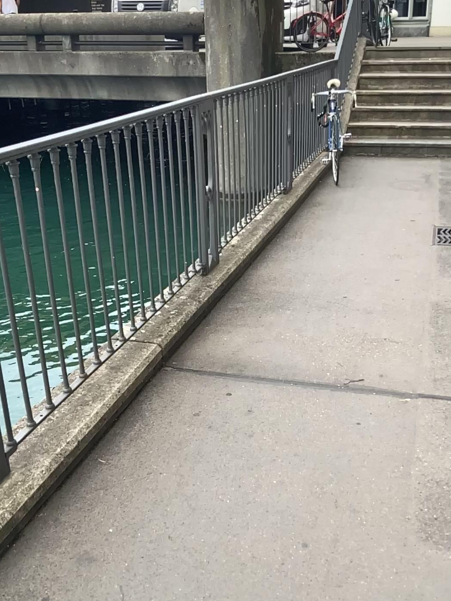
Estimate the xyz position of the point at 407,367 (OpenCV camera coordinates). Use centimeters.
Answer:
(86, 32, 322)

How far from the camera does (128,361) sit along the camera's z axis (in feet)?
9.83

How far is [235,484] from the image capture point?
2.41m

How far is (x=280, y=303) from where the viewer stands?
4.04 meters

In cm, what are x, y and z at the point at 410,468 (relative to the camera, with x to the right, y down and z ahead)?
(68, 61, 247)

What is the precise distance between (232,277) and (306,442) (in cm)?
203

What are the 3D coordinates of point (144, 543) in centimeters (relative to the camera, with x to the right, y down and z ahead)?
(-25, 76, 213)

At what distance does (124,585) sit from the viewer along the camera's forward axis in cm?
197

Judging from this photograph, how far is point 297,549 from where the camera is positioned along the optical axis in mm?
2086

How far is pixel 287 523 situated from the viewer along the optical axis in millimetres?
2202

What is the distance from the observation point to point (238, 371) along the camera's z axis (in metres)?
3.25

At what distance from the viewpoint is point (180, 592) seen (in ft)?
6.37

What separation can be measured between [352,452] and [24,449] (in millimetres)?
1196

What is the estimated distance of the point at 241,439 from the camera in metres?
2.69

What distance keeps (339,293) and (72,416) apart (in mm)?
2056
